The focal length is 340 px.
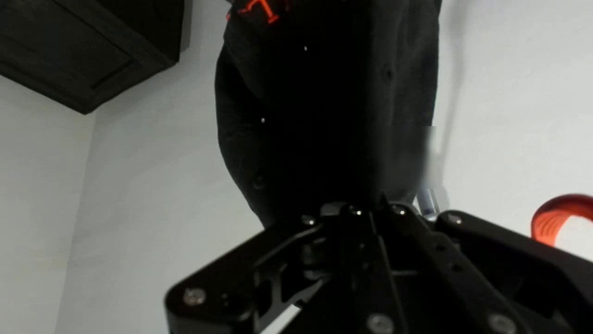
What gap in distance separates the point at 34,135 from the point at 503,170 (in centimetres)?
146.8

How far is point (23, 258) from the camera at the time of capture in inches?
43.20

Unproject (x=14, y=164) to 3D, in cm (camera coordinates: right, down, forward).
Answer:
(-95.8, -1.1, 114.5)

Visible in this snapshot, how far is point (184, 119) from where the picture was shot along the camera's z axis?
3.808 feet

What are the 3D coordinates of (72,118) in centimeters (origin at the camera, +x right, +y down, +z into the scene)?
(-91.8, -20.1, 137.7)

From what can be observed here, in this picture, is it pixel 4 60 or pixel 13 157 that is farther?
pixel 13 157

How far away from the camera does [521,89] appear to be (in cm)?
65.2

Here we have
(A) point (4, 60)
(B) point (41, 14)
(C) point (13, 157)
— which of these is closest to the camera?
(B) point (41, 14)

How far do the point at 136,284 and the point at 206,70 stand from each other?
0.726 metres

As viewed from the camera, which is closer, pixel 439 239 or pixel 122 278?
pixel 439 239

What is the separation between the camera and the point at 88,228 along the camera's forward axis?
1236 mm

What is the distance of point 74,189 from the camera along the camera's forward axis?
51.64 inches

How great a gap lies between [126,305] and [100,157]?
2.080 ft

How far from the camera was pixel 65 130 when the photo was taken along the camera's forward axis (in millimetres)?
1340

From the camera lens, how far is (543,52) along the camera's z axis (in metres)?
0.653

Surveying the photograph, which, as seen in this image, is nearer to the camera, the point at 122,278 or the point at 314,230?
the point at 314,230

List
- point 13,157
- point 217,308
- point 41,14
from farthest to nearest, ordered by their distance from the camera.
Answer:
point 13,157
point 41,14
point 217,308

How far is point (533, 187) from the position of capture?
59.2cm

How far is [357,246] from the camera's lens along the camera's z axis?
3.89 inches

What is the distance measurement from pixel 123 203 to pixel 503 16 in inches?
48.04

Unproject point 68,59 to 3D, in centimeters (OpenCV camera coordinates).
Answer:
(-73.5, -34.6, 108.5)

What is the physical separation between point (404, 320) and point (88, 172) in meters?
1.558

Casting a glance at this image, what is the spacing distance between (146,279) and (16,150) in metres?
0.665
